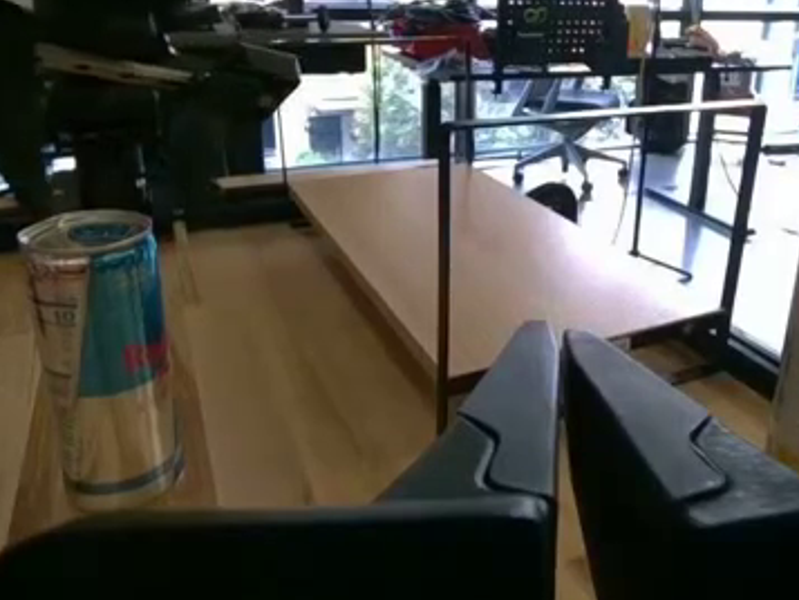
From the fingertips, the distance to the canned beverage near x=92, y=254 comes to 25cm.
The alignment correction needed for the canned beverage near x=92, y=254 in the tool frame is 18cm left and 5cm down.
